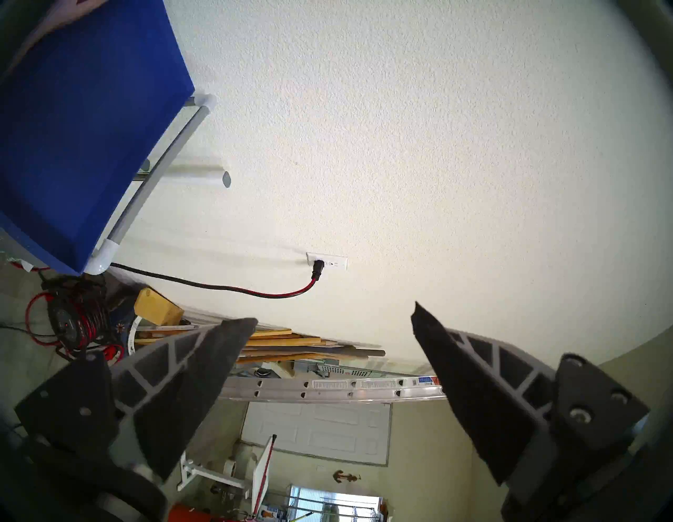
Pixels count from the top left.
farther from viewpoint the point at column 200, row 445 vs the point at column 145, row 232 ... the point at column 200, row 445
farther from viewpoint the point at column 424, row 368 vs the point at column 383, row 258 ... the point at column 424, row 368
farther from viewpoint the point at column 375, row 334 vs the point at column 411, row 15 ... the point at column 375, row 334
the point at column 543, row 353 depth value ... 119.8 cm
